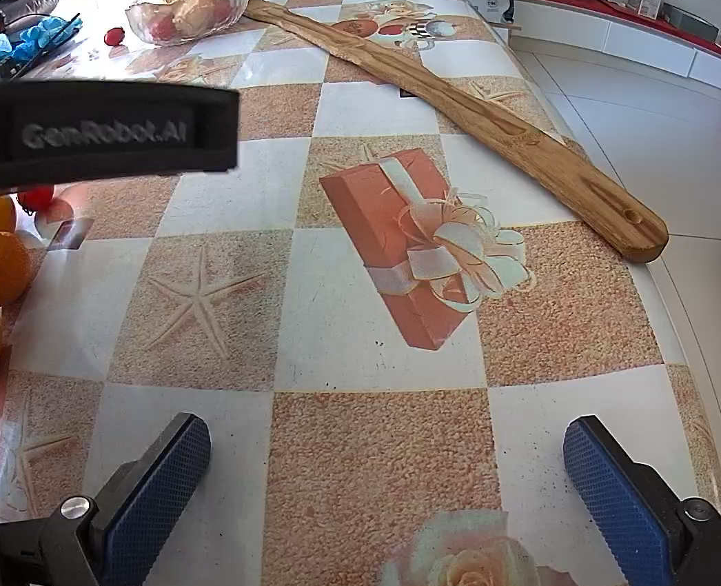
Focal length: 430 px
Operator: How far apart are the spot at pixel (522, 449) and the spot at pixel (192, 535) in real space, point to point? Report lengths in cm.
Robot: around 9.4 centimeters
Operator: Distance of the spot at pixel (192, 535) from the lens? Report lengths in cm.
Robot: around 9.6 centimeters
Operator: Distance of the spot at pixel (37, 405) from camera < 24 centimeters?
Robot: yes
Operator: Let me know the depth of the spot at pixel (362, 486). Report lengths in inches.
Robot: around 4.1 inches
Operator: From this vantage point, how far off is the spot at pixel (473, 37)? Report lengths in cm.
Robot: around 27.4 centimeters
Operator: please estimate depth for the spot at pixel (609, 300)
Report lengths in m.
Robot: around 0.130 meters
